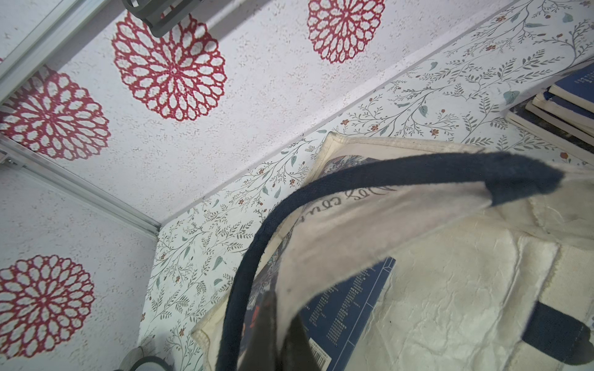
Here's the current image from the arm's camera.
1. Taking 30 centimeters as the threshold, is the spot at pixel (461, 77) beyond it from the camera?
yes
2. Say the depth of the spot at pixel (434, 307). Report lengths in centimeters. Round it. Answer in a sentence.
That's 24 centimeters.
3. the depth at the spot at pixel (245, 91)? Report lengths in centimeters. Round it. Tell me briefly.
Somewhere near 48 centimeters.
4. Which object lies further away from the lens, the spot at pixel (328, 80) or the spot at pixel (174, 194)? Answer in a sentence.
The spot at pixel (174, 194) is more distant.
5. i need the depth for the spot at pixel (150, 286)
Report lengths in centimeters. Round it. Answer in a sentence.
The depth is 51 centimeters.
